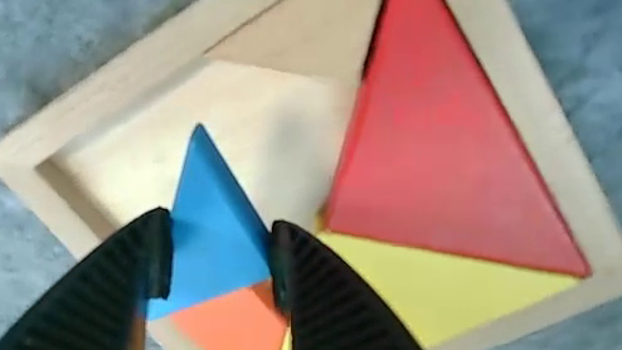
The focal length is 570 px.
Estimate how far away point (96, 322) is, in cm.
8.9
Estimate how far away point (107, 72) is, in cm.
12.9
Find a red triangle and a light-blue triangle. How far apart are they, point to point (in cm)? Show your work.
Red triangle: pixel (438, 175), depth ≈ 13.6 cm
Light-blue triangle: pixel (220, 236), depth ≈ 11.8 cm
Offset across the image ≈ 5.2 cm
Depth offset = 13.6 - 11.8 = 1.8 cm
Straight-line distance = √(offset across the image² + depth offset²) = √(5.2² + 1.8²) = 5.5 cm
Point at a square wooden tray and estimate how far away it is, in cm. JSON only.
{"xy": [260, 62], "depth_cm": 12.6}
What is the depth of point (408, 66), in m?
0.12
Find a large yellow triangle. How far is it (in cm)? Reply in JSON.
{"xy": [445, 295], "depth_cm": 15.1}
